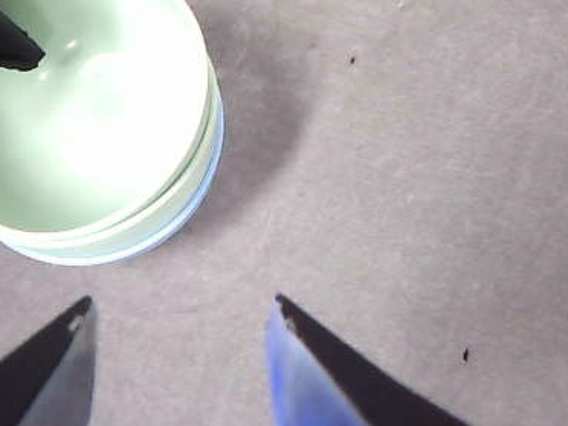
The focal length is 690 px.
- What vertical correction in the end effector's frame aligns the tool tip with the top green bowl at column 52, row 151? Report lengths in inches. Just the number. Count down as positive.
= 1.8
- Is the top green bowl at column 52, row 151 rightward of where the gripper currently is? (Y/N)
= N.
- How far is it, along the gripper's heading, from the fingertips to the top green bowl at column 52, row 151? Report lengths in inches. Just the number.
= 9.2
